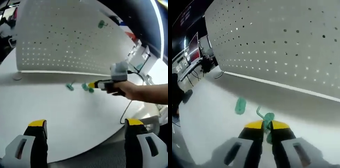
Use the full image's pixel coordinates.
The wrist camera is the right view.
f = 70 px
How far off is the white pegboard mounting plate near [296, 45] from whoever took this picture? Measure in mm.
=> about 115 millimetres
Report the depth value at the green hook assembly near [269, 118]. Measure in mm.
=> about 144 millimetres
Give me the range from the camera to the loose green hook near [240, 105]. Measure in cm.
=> about 18.7 centimetres
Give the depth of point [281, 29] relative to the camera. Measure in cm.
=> about 11.1 centimetres
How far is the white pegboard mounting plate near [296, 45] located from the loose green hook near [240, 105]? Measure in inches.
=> about 7.6 inches
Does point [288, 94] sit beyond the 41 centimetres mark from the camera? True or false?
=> false
